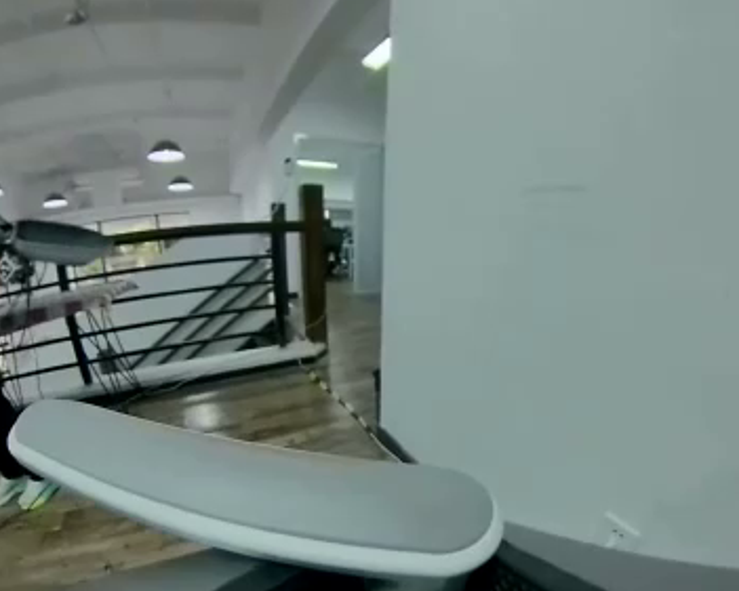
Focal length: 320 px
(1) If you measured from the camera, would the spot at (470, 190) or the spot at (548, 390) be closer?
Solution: For the spot at (470, 190) versus the spot at (548, 390), closer to the camera is the spot at (548, 390).
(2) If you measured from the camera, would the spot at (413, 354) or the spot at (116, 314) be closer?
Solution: For the spot at (413, 354) versus the spot at (116, 314), closer to the camera is the spot at (413, 354).
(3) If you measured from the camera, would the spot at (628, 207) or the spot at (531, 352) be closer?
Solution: For the spot at (628, 207) versus the spot at (531, 352), closer to the camera is the spot at (628, 207).
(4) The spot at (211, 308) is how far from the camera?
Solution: The picture puts the spot at (211, 308) at a depth of 2.141 m.
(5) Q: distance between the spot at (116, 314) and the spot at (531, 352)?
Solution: As the crow flies, the spot at (116, 314) to the spot at (531, 352) is 2.219 m.
